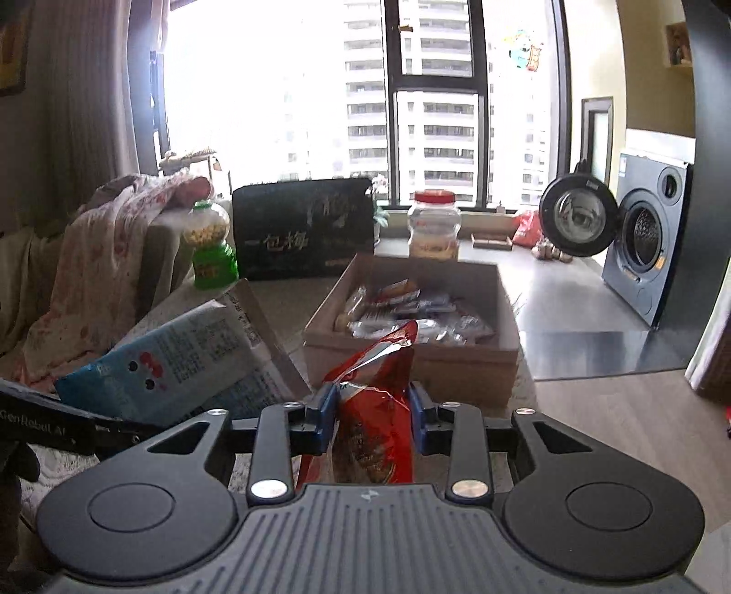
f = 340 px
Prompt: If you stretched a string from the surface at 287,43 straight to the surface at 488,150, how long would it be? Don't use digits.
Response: six feet

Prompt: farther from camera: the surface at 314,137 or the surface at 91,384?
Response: the surface at 314,137

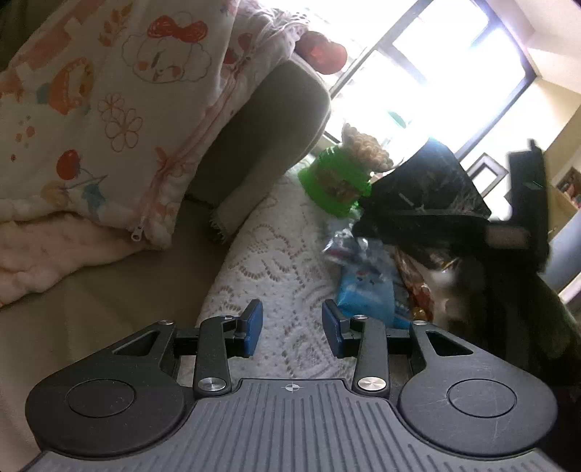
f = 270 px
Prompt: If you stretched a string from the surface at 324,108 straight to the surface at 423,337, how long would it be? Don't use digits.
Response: one foot

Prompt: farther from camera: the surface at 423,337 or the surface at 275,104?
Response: the surface at 275,104

